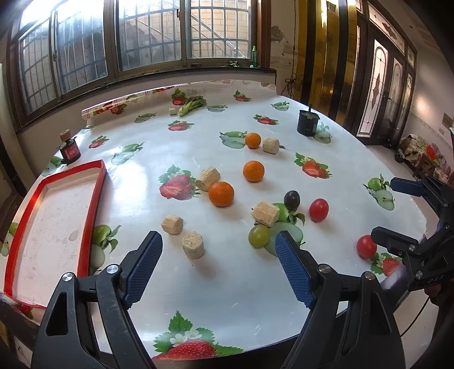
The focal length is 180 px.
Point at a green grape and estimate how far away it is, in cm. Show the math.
Position in the image: (259, 235)
Opposite edges: (251, 245), (267, 226)
Apparent span = √((267 − 251)² + (245 − 226)²) = 25 px
Real span ≈ 2.9 cm
Depth = focal length × real span / apparent span = 180 × 2.9 / 25 = 20.9 cm
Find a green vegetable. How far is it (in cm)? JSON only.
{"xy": [192, 104], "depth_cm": 57.7}
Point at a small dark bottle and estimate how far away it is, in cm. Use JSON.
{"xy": [69, 148], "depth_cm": 34.6}
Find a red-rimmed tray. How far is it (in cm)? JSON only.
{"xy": [94, 204], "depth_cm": 22.8}
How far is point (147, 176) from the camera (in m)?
0.307
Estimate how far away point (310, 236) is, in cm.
20.9
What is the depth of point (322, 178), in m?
0.298
